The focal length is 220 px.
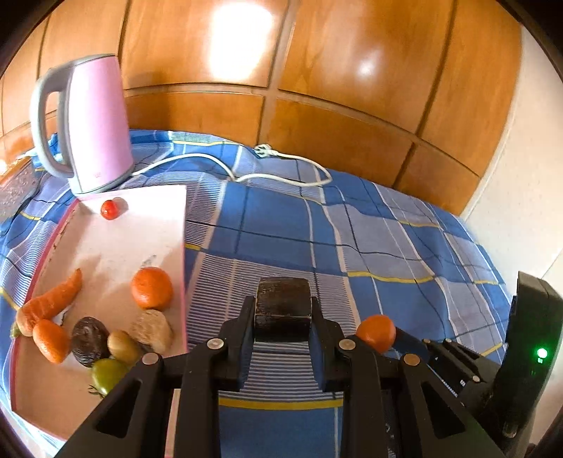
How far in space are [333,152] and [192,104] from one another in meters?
0.351

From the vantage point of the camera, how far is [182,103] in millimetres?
370

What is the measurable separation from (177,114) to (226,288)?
0.424m

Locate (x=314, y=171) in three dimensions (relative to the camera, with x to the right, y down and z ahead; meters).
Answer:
(0.073, -0.154, 0.429)

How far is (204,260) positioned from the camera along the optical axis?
22.7 centimetres

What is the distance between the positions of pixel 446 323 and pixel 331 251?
0.668 feet

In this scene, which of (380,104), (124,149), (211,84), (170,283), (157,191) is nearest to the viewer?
(170,283)

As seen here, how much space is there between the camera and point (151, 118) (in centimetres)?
37.9

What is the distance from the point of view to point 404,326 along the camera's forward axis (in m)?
0.213

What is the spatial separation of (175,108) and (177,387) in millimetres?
517

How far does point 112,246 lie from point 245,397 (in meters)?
0.219

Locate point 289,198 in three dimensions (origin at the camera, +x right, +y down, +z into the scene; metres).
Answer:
(0.017, -0.075, 0.346)

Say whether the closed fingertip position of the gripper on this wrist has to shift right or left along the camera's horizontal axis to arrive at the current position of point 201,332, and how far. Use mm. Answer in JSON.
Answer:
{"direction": "left", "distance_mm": 66}

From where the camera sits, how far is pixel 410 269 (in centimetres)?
29.8

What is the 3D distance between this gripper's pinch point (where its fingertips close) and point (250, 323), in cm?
3.7

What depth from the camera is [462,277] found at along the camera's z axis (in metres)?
0.316

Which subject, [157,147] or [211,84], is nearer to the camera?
[211,84]

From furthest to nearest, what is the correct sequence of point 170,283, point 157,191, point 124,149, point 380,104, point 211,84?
point 380,104 > point 211,84 > point 124,149 > point 157,191 > point 170,283

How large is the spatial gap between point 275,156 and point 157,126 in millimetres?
298

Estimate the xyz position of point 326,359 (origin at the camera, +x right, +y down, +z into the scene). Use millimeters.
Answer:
(18, 44, 73)

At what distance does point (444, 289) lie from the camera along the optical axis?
0.883ft

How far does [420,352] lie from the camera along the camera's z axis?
5.27 inches

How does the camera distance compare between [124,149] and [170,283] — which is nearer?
[170,283]

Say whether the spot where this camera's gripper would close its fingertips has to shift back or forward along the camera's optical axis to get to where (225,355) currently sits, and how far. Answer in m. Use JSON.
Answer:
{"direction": "back", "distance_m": 0.055}

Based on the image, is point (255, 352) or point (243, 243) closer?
point (255, 352)

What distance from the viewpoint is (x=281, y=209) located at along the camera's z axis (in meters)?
0.322

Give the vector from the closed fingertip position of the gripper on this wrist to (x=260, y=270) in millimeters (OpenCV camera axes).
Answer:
(-21, -7, 108)
